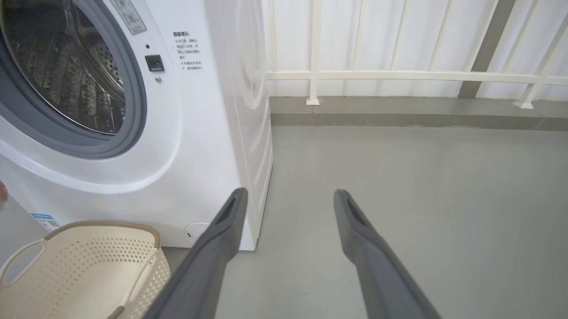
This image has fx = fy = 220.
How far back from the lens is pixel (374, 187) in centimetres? The camera depth at pixel (374, 187) is 72.1 cm.
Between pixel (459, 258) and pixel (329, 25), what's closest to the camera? In the comparison between pixel (459, 258) and pixel (329, 25), the closer to the camera is pixel (459, 258).
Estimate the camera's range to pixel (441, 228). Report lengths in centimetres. In camera coordinates, pixel (441, 228) has a depth of 57.4 cm.
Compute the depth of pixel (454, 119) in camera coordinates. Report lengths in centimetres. Pixel (454, 119) sits 100.0 cm from the camera.
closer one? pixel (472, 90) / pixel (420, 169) Pixel (472, 90) and pixel (420, 169) differ in depth, and the closer of them is pixel (420, 169).
